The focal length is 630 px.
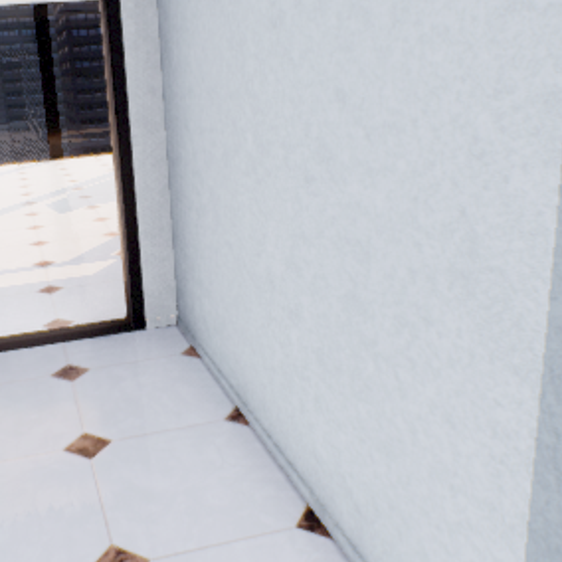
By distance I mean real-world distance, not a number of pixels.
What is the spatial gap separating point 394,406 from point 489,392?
0.39 m

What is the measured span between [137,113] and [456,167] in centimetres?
255

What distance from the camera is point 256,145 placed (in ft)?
7.99

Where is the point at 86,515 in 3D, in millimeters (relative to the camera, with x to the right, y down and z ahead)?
(-742, 877, 2329)

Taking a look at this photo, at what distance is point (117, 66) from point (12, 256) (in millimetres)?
2850

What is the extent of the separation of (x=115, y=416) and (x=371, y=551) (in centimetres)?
138

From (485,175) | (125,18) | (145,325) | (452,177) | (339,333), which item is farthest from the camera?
(145,325)

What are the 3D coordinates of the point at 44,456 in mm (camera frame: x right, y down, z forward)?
(-1042, 765, 2660)

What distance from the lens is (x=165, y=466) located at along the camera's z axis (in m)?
2.64

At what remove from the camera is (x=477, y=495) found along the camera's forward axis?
158 centimetres

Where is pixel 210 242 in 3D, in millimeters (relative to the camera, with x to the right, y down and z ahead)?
(-373, -199, 3162)

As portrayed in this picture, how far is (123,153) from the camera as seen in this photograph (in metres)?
3.58

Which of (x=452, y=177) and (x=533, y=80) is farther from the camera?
(x=452, y=177)

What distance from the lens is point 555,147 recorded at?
1220 millimetres

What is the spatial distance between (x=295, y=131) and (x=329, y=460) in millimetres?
1112

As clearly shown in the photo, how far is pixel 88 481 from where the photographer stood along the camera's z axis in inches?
98.9

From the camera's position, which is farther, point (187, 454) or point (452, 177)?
point (187, 454)

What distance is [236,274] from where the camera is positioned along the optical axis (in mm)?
2874

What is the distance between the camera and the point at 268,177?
2.38 m

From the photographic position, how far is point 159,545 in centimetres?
222

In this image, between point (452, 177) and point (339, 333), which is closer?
point (452, 177)

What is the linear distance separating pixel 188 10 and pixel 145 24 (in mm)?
632

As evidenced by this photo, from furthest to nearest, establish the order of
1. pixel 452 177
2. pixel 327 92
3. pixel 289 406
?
pixel 289 406 > pixel 327 92 > pixel 452 177
